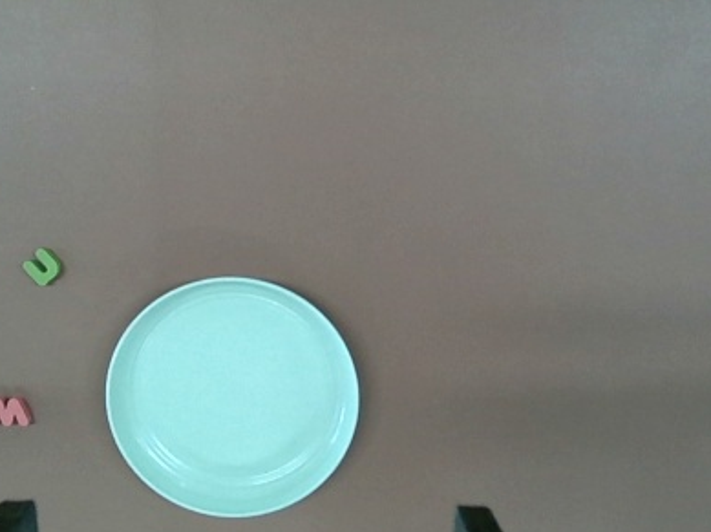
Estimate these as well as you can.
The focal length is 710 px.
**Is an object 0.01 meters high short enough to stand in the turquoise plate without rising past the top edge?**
Yes.

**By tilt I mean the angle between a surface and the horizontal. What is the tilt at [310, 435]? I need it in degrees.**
20

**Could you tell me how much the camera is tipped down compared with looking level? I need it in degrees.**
80

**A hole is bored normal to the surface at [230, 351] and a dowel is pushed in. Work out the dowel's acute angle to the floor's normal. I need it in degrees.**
2

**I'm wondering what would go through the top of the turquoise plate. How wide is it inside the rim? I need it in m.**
0.19

